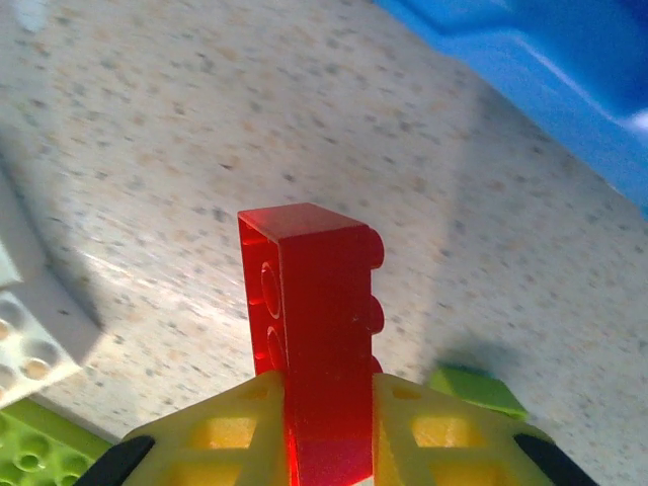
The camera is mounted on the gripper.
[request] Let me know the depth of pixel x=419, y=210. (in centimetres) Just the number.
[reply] 13.9
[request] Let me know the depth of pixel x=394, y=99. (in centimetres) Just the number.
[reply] 12.5
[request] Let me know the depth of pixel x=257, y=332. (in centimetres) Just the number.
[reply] 10.6
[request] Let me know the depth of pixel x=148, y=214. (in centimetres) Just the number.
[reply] 12.8
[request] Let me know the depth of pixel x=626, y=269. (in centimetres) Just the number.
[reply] 15.9
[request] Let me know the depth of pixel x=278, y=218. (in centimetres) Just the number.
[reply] 9.2
